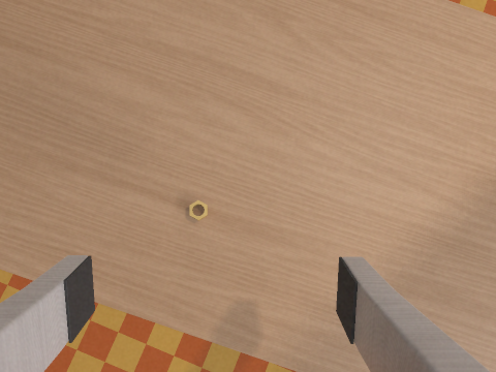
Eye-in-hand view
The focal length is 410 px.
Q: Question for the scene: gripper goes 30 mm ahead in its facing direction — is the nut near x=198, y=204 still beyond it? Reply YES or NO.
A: YES
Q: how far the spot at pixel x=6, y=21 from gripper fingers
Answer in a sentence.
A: The distance separating the spot at pixel x=6, y=21 from the fingertips is 204 mm.
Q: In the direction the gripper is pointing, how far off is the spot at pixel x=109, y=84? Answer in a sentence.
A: The approach depth from the fingertips to the spot at pixel x=109, y=84 is about 98 mm.
